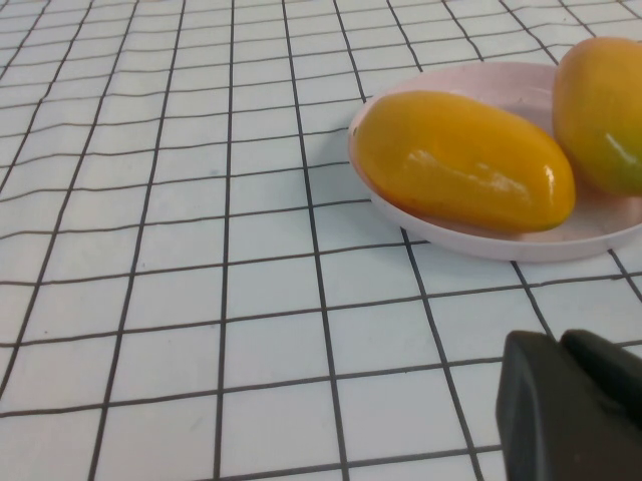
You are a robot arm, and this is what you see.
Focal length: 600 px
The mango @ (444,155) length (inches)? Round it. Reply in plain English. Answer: The longest visible dimension of the mango @ (444,155) is 4 in.
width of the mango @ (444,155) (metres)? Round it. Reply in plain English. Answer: The physical width of the mango @ (444,155) comes out to 0.06 m.
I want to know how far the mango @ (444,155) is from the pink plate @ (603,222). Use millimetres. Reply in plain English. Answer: The real-world distance between the mango @ (444,155) and the pink plate @ (603,222) is approximately 93 mm.
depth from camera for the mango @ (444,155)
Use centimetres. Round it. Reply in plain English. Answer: The camera is separated from the mango @ (444,155) by 29 cm.
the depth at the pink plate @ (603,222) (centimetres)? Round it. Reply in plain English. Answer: The pink plate @ (603,222) has a depth from the camera of 31 cm.
